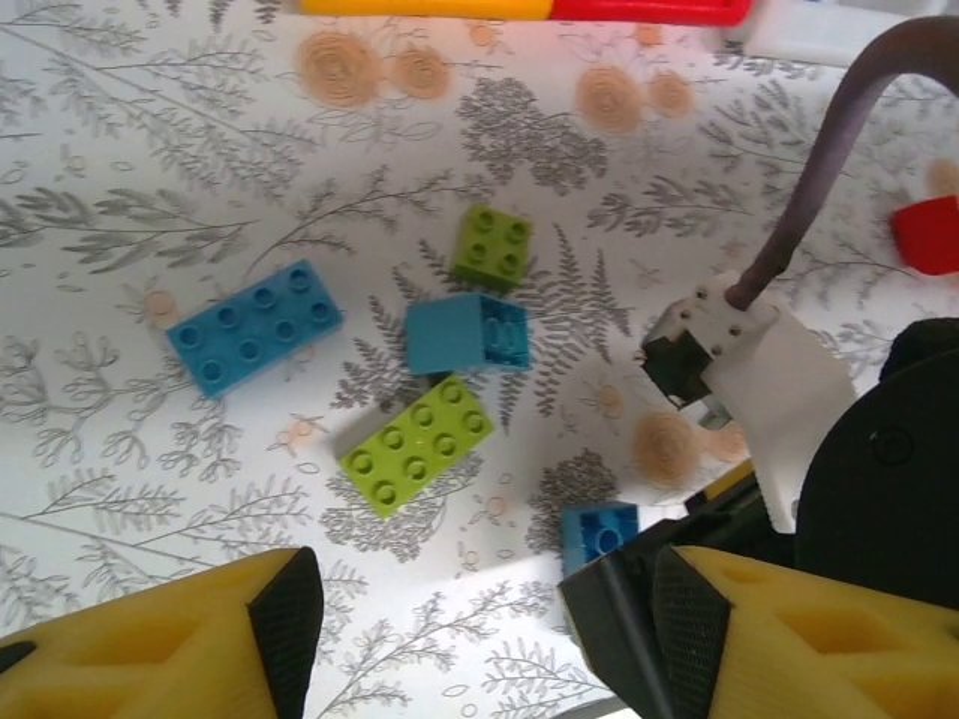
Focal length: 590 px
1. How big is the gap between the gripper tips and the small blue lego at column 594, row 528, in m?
0.187 meters
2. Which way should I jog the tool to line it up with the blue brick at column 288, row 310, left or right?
Left
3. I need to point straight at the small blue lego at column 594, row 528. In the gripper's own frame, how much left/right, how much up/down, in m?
0.048 meters to the right, 0.115 meters down
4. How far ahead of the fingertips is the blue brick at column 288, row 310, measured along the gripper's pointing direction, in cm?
15.8 centimeters
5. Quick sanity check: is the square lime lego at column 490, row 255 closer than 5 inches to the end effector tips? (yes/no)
No
